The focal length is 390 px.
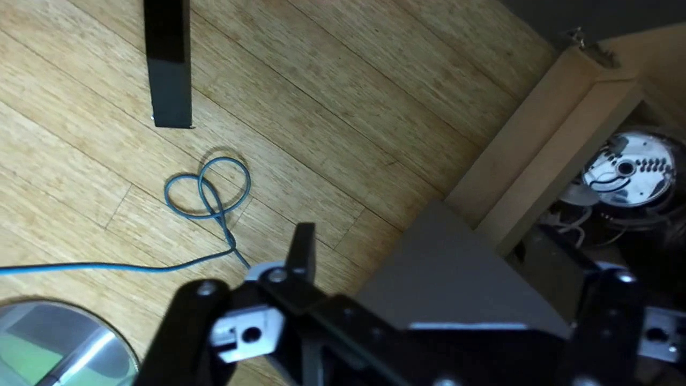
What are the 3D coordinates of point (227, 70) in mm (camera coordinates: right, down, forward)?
(-267, -280, 888)

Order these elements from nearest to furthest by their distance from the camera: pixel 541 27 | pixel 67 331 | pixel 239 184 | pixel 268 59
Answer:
pixel 541 27 → pixel 268 59 → pixel 239 184 → pixel 67 331

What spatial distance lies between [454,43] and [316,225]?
21.08 inches

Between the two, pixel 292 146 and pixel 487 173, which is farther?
pixel 292 146

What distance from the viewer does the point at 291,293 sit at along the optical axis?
0.107 m

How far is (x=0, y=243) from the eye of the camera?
0.970 meters

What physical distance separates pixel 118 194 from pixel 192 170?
19.1 centimetres

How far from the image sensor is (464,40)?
2.915 ft

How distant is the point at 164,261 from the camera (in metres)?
0.996

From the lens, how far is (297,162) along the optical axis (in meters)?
0.944

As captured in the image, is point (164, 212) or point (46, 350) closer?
point (164, 212)

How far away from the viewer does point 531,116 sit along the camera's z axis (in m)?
0.808

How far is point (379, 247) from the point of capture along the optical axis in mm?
1003

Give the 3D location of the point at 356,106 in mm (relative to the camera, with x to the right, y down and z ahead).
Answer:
(24, -206, 917)

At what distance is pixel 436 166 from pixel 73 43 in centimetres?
86.2

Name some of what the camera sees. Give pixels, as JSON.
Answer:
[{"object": "blue cable", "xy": [209, 203]}]

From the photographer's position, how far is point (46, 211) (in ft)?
3.130

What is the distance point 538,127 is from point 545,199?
0.169 meters
